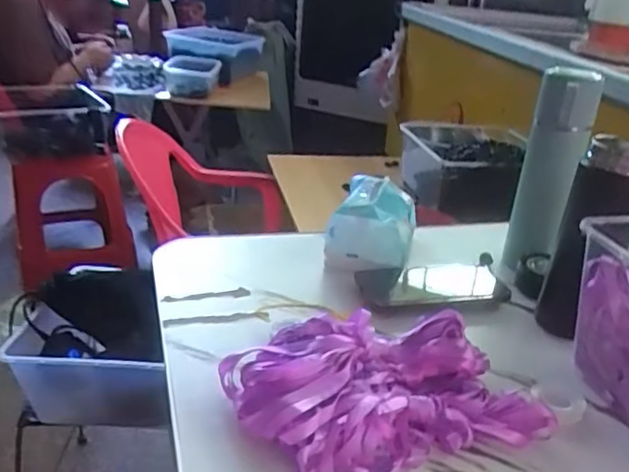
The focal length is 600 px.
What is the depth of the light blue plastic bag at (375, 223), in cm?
75.3
